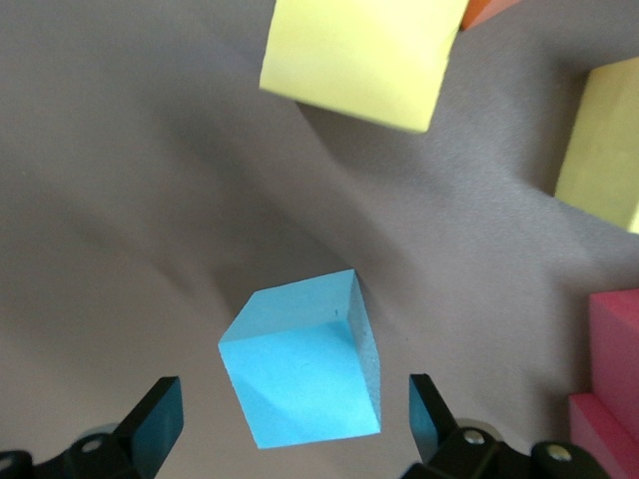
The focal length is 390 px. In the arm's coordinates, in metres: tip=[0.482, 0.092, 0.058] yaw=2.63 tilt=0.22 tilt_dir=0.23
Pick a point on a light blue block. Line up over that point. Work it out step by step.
Light blue block: at (302, 363)
Going straight down, the gripper lands at: (297, 379)
Gap right in the picture: about 0.001 m
Gap up in the picture: about 0.008 m
Picture right, in the arm's axes = (cos(yaw), sin(yaw)) = (cos(2.63), sin(2.63)) = (-0.872, 0.490)
Picture up, in the arm's axes = (-sin(yaw), cos(yaw)) = (-0.490, -0.872)
Move = gap right * picture right + gap up * picture up = 0.001 * (-0.872, 0.490) + 0.008 * (-0.490, -0.872) = (-0.005, -0.006) m
Goal = tip + move = (0.482, 0.092) + (-0.005, -0.006) = (0.477, 0.086) m
Distance to move = sqrt((-0.005)^2 + (-0.006)^2) = 0.008 m
Already lined up (within 0.02 m)? 0.008 < 0.02, so yes
